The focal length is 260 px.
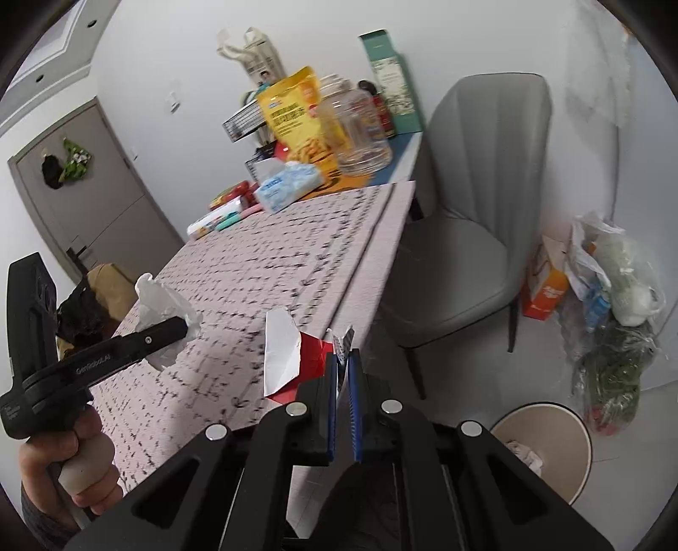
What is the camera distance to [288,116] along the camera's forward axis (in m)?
0.558

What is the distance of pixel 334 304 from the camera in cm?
26.2

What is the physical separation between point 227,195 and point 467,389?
99.6cm

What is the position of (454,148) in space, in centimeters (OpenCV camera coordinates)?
(34.5, -42.7, 64.1)

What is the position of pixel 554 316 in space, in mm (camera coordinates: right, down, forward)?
(895, 105, 808)

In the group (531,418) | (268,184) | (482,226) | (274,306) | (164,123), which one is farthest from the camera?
(164,123)

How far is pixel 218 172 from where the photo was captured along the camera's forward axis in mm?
1179

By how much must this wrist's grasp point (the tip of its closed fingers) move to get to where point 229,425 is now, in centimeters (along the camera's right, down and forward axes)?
(-10.1, 8.5, 7.0)

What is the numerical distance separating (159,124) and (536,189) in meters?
1.736

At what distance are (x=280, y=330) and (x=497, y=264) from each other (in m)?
0.623

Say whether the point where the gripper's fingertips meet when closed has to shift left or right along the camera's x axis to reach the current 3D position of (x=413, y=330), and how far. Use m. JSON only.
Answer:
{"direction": "right", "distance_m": 0.167}

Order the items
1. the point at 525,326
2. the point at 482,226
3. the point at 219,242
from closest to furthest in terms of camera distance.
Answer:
the point at 219,242, the point at 482,226, the point at 525,326

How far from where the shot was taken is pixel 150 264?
1.586 m

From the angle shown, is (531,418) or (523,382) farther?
(523,382)

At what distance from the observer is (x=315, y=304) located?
10.72 inches

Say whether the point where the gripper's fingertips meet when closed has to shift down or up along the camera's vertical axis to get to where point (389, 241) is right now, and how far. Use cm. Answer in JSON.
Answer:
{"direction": "up", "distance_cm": 9.6}

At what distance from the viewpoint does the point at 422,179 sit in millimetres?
807

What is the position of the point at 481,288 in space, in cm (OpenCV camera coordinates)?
(33.7, -0.5, 55.2)

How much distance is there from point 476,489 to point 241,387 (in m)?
0.229

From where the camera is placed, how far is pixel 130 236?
55.95 inches

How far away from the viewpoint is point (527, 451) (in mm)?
417

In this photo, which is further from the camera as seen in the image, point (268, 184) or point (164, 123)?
point (164, 123)

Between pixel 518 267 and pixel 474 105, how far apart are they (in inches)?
17.97

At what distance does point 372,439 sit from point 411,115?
826 mm

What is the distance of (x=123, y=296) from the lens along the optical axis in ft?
2.220

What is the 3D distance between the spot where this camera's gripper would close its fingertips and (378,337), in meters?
1.011

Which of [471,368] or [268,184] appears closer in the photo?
[268,184]
